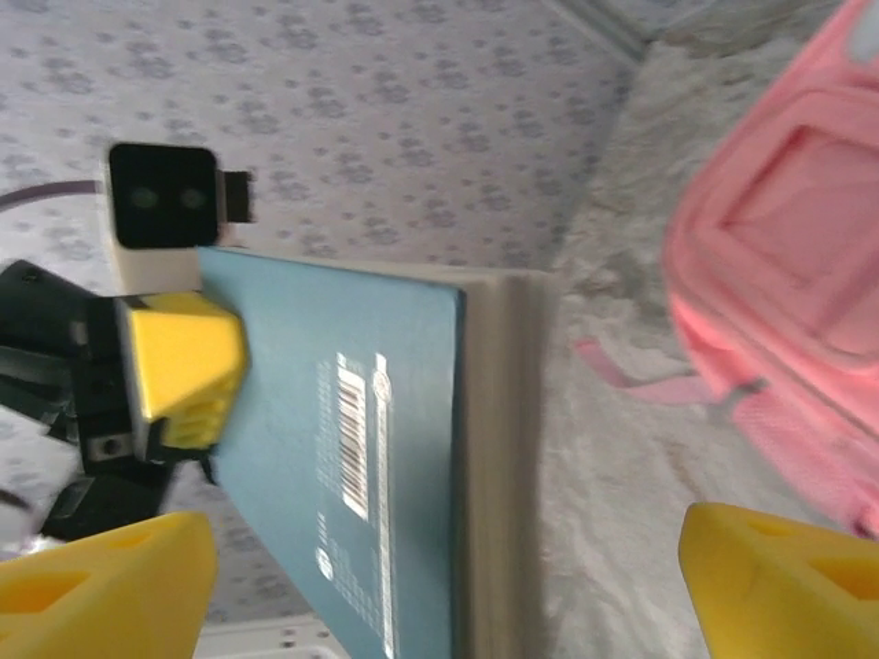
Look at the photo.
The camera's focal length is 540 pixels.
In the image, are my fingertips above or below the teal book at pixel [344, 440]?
Below

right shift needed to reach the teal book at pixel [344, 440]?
No

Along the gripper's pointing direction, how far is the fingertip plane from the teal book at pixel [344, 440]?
2.2 cm

